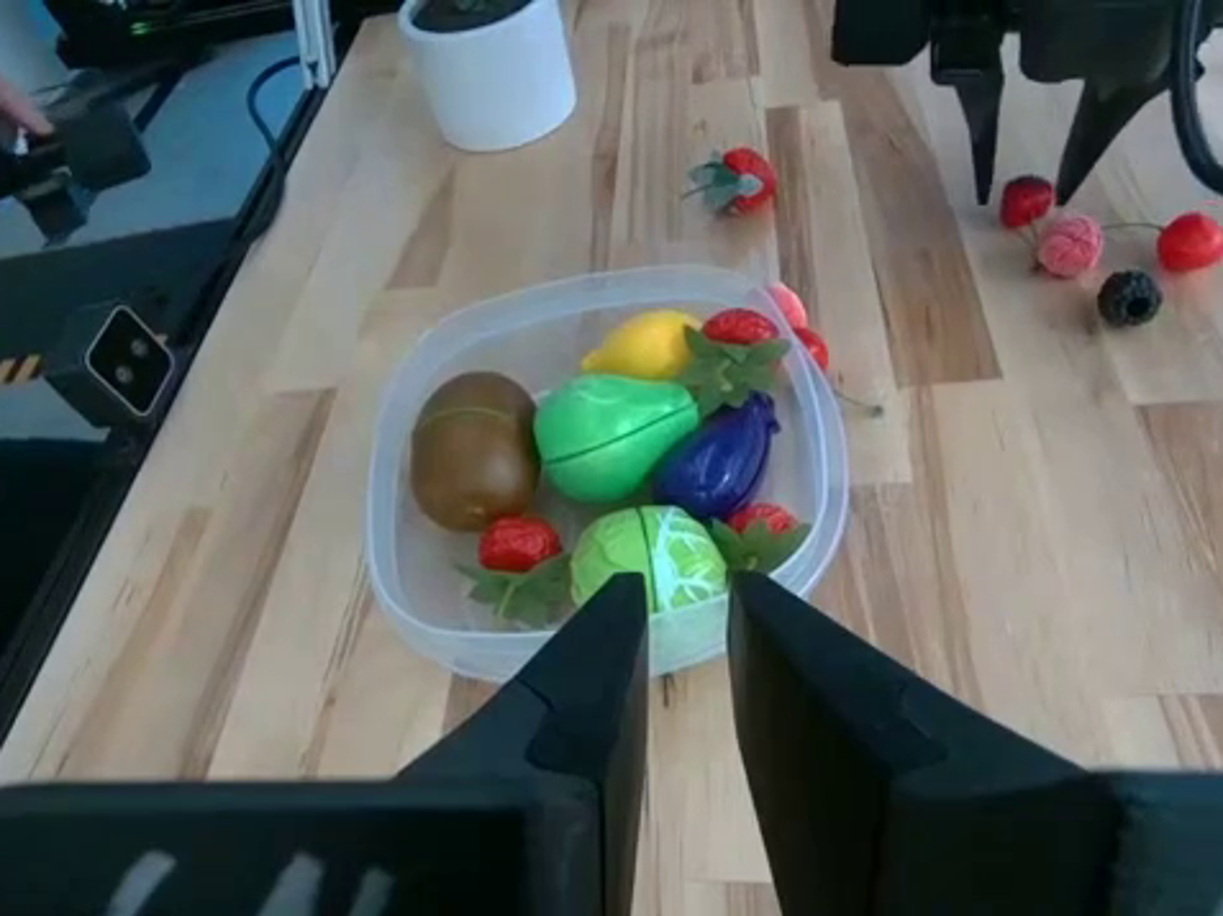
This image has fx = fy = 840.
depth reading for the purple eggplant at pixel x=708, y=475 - 0.284 metres
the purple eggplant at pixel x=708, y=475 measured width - 0.029 metres
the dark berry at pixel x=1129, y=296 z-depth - 0.340 metres
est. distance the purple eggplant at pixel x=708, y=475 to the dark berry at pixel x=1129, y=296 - 0.201 metres
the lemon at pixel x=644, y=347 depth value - 0.311 metres
